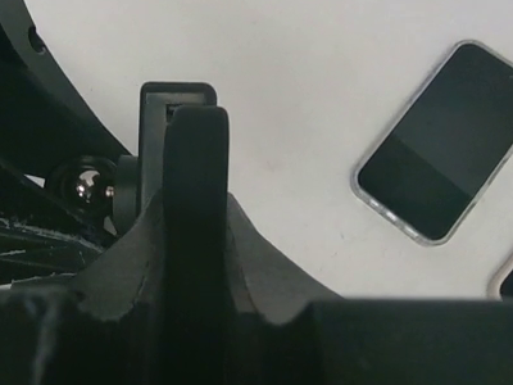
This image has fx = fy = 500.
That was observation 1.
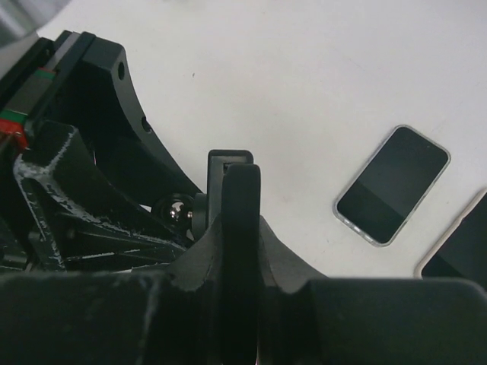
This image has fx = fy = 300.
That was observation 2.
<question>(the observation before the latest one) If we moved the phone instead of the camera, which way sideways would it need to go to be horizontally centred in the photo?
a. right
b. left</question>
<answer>b. left</answer>
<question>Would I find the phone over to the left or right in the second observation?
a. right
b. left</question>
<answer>a. right</answer>
